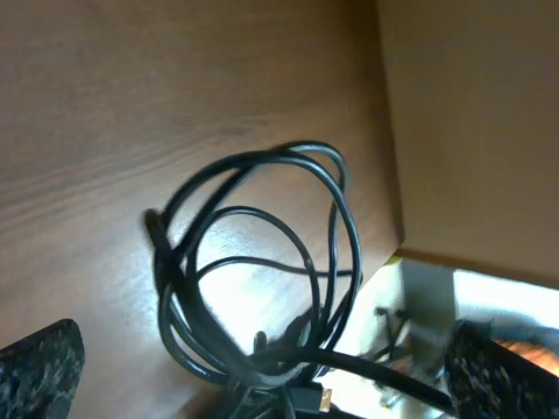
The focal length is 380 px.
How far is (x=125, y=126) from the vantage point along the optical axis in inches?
14.89

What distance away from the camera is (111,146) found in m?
0.369

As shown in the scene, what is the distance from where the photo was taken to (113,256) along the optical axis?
0.378m

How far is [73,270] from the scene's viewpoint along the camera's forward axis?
351 millimetres

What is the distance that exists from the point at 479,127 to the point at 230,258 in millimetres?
535

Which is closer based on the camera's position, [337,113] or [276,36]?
[276,36]

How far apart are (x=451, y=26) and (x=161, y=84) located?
55.0 cm

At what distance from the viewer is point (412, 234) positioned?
884mm

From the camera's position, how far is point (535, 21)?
603 mm

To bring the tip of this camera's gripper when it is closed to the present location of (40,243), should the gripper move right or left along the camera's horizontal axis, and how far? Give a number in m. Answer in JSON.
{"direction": "left", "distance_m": 0.209}

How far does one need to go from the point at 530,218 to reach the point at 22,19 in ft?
2.672

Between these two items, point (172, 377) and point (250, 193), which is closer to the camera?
point (172, 377)

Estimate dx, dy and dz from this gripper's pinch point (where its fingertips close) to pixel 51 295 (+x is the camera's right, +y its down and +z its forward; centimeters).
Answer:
(-20.4, 4.4, 24.2)

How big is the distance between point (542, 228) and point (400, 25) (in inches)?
18.49

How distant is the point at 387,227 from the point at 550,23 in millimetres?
445

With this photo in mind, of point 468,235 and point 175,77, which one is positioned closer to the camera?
point 175,77

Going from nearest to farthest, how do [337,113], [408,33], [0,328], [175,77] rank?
[0,328], [175,77], [337,113], [408,33]

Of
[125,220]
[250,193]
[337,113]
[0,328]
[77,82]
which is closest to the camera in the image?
[0,328]

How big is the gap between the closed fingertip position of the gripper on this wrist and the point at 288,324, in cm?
52.4

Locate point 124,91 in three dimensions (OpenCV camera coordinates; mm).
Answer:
(-156, -118, 375)

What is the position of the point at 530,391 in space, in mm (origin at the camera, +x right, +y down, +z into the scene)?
(44, 32, 67)

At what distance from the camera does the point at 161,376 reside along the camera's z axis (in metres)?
0.430

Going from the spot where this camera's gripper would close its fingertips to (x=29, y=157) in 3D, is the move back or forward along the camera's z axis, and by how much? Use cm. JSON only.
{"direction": "forward", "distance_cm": 22.2}

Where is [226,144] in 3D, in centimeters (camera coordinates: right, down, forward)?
(-6.7, -8.2, 47.9)

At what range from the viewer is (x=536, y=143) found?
662 mm

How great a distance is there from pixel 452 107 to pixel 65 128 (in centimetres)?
66.6

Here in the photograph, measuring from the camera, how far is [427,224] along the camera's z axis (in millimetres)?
851
